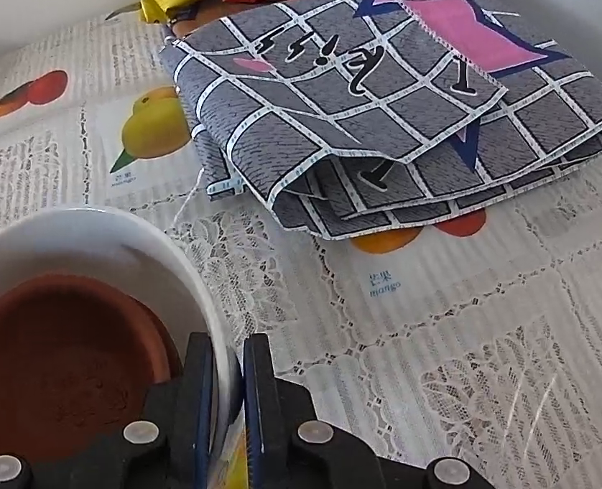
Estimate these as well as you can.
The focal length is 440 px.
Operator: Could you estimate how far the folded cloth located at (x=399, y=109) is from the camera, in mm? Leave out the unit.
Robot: 247
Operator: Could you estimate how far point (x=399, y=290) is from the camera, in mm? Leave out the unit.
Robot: 218
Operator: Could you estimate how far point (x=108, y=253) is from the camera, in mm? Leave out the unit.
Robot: 127
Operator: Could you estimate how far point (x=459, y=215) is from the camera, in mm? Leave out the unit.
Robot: 237
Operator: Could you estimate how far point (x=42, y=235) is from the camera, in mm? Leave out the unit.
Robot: 126
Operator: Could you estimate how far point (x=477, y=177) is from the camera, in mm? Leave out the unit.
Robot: 230
